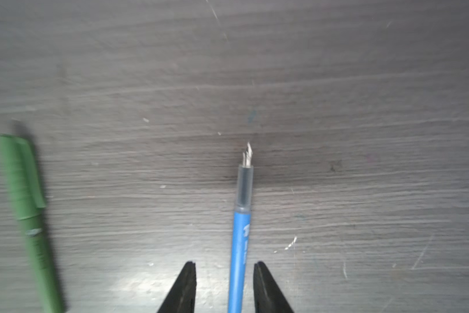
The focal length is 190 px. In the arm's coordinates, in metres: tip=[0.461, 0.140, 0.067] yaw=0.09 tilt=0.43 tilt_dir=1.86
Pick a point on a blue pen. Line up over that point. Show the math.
Blue pen: at (240, 255)
Spot straight below the gripper: (229, 229)
Error right in the image ≈ 0.008 m
Error up in the image ≈ -0.013 m
Image right, in the arm's axes = (cos(yaw), sin(yaw)) = (cos(0.09), sin(0.09)) = (0.996, 0.090)
Image up, in the arm's axes = (-sin(yaw), cos(yaw)) = (-0.090, 0.996)
Move = error right * image right + error up * image up = 0.008 * (0.996, 0.090) + (-0.013) * (-0.090, 0.996) = (0.009, -0.012) m
Target = tip + move = (0.461, 0.140) + (0.009, -0.012) = (0.470, 0.128) m
Length of the move = sqrt(0.009^2 + (-0.012)^2) = 0.015 m
Lined up already (within 0.02 m)? 0.015 < 0.02, so yes
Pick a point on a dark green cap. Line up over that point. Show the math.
Dark green cap: at (19, 170)
Spot straight below the gripper: (229, 229)
Error right in the image ≈ -0.149 m
Error up in the image ≈ 0.043 m
Image right, in the arm's axes = (cos(yaw), sin(yaw)) = (cos(0.09), sin(0.09)) = (0.996, 0.090)
Image up, in the arm's axes = (-sin(yaw), cos(yaw)) = (-0.090, 0.996)
Move = error right * image right + error up * image up = -0.149 * (0.996, 0.090) + 0.043 * (-0.090, 0.996) = (-0.152, 0.029) m
Target = tip + move = (0.461, 0.140) + (-0.152, 0.029) = (0.309, 0.169) m
Length of the move = sqrt((-0.152)^2 + 0.029^2) = 0.155 m
Lined up already (within 0.02 m)? 0.155 >= 0.02, so no
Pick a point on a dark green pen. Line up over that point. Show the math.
Dark green pen: at (36, 255)
Spot straight below the gripper: (229, 229)
Error right in the image ≈ -0.142 m
Error up in the image ≈ -0.017 m
Image right, in the arm's axes = (cos(yaw), sin(yaw)) = (cos(0.09), sin(0.09)) = (0.996, 0.090)
Image up, in the arm's axes = (-sin(yaw), cos(yaw)) = (-0.090, 0.996)
Move = error right * image right + error up * image up = -0.142 * (0.996, 0.090) + (-0.017) * (-0.090, 0.996) = (-0.140, -0.030) m
Target = tip + move = (0.461, 0.140) + (-0.140, -0.030) = (0.321, 0.110) m
Length of the move = sqrt((-0.140)^2 + (-0.030)^2) = 0.143 m
Lined up already (within 0.02 m)? 0.143 >= 0.02, so no
